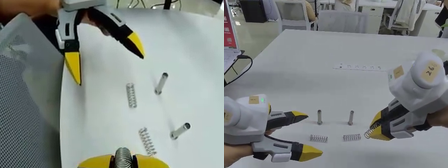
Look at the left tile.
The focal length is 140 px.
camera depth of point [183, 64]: 34.5 cm
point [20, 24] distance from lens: 23.3 cm
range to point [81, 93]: 29.4 cm
